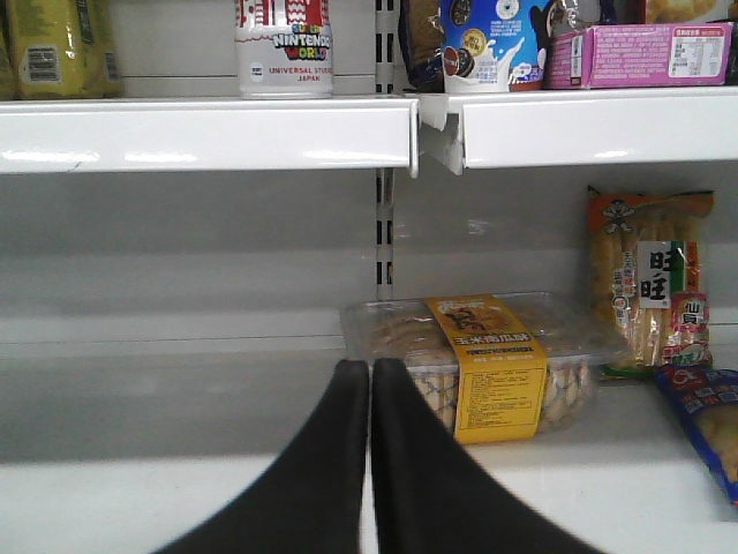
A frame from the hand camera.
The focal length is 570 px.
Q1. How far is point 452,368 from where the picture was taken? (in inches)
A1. 19.0

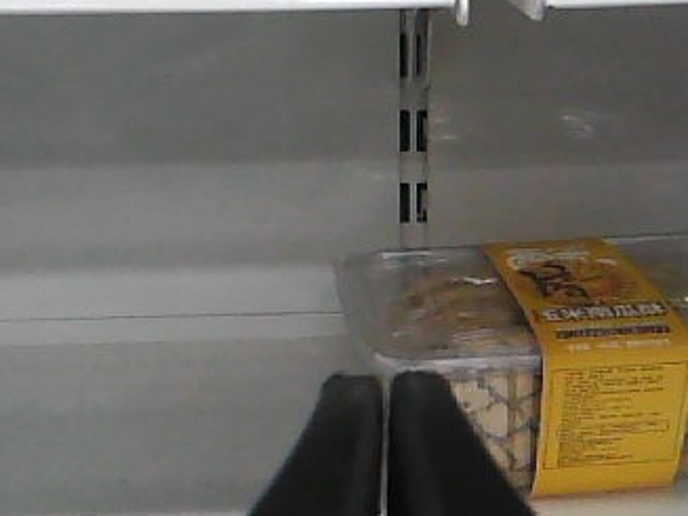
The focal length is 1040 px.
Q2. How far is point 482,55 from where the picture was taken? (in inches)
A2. 25.7

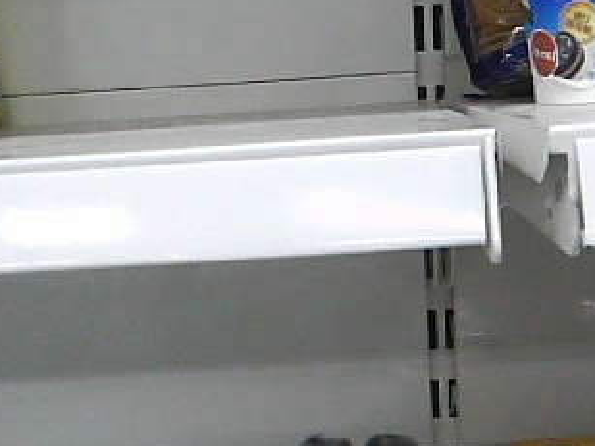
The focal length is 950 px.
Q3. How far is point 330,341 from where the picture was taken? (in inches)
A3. 25.1

